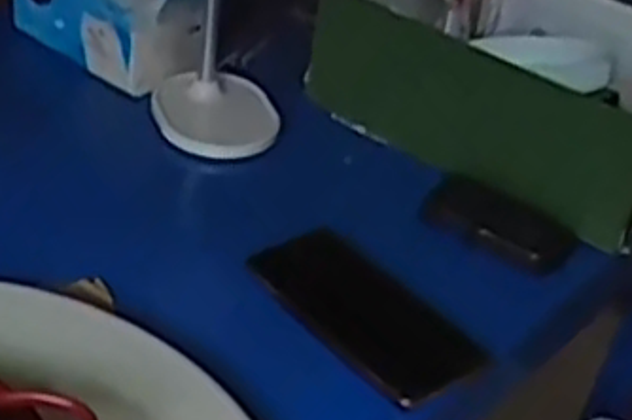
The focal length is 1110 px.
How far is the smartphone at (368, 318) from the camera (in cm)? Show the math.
Edge pixels: (280, 243), (449, 386)
Real size across the line of sight ≈ 14.4 cm
Size in pixels = √((449 - 280)² + (386 - 243)²) = 221 px
Depth = focal length × real size / size in pixels = 1110 × 14.4 / 221 = 72.3 cm
